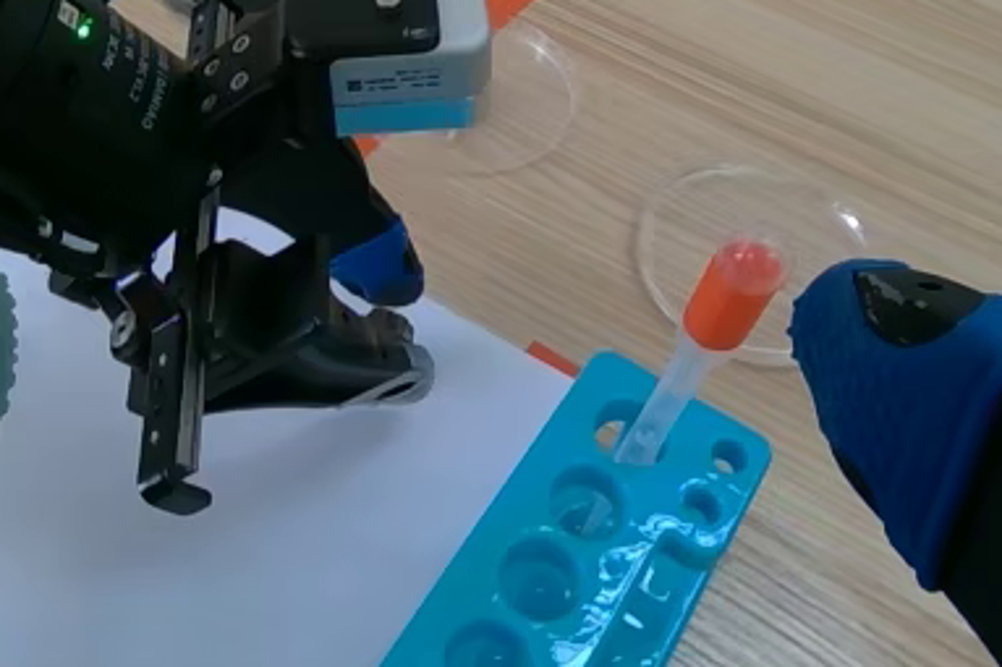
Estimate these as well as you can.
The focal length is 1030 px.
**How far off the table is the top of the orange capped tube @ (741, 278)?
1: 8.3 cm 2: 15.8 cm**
2

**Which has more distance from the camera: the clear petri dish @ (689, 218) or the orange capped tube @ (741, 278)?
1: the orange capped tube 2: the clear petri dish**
2

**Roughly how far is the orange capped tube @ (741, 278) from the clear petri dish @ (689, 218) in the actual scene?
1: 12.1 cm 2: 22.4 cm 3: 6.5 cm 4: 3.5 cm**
2

